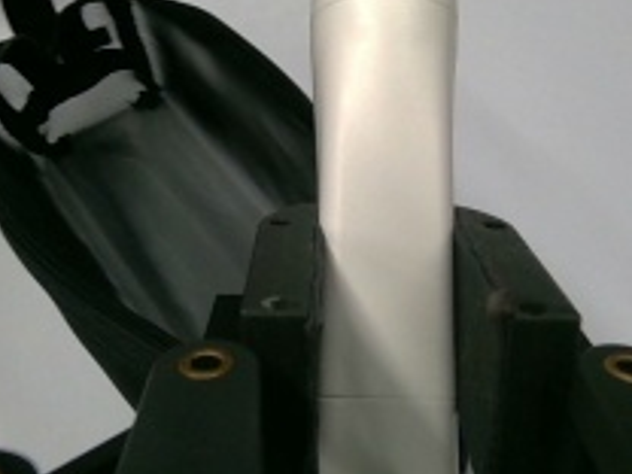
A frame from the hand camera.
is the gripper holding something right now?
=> Yes, it has something between its jaws.
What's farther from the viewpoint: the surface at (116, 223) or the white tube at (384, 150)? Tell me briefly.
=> The surface at (116, 223).
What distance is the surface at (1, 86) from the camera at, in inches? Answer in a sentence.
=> The depth is 9.3 inches.
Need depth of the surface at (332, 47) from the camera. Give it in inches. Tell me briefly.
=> Looks like 4.2 inches.
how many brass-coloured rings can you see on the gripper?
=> Two
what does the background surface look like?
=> It's a plain, pale grey or white surface.
